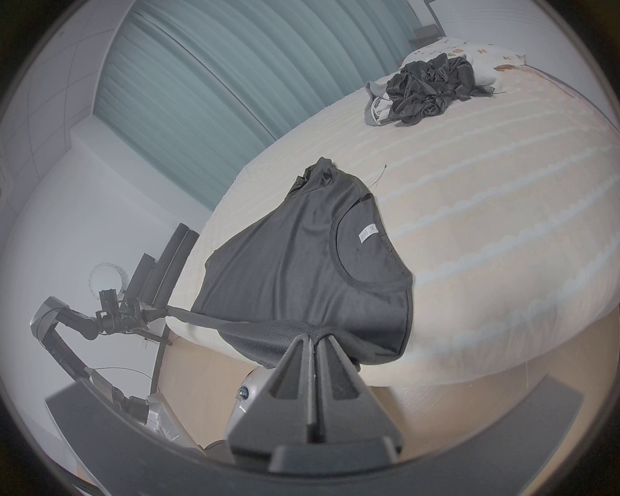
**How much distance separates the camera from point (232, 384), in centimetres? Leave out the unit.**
76.7

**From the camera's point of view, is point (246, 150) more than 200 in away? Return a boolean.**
false

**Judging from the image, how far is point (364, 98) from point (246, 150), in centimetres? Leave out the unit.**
144.6

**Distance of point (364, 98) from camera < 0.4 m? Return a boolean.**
false

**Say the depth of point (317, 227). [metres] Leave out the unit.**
0.320

